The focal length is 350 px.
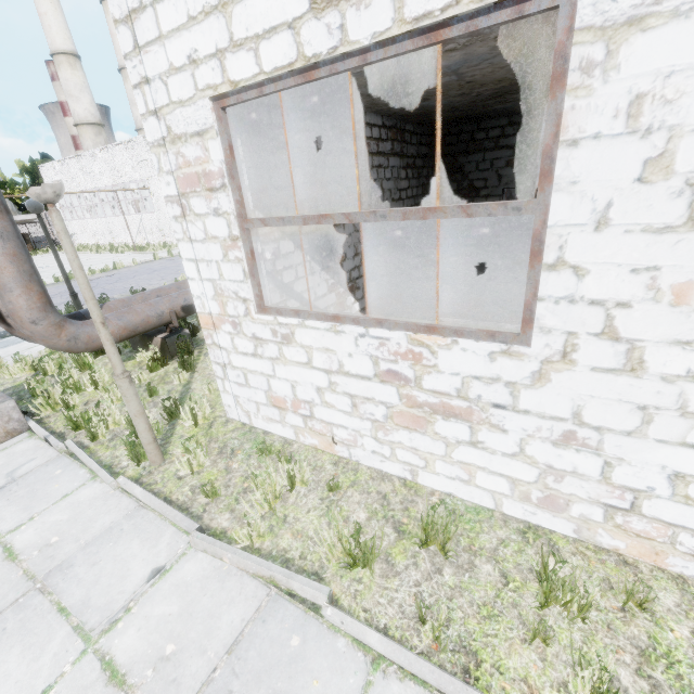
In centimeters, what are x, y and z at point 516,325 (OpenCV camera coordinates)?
(318, -40, 650)

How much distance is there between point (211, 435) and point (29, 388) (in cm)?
431

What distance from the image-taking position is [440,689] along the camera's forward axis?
2248mm

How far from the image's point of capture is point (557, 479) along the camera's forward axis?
2971mm

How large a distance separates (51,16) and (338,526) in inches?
2162

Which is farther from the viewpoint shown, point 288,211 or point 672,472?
point 288,211

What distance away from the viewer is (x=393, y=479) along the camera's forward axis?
12.9ft

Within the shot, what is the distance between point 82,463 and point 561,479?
224 inches

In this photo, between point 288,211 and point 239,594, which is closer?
point 239,594

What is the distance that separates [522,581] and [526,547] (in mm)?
334

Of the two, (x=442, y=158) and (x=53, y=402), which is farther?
(x=442, y=158)

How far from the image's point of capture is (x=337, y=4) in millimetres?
2383

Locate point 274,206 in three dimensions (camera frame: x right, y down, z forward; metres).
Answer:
(-1.09, -2.11, 5.22)

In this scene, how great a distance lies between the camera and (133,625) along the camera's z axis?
2.80 metres

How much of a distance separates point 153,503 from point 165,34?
15.1 feet

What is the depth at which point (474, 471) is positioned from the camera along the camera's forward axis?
3383 mm

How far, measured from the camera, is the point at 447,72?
196 inches

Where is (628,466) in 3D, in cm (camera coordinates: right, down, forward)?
(214, 91, 263)

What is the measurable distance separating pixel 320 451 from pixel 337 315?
1.92 metres

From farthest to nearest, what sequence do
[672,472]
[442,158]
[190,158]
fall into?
[442,158] → [190,158] → [672,472]

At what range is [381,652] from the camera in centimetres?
245

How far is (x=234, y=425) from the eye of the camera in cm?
515

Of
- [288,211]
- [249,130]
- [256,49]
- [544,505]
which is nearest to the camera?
[256,49]
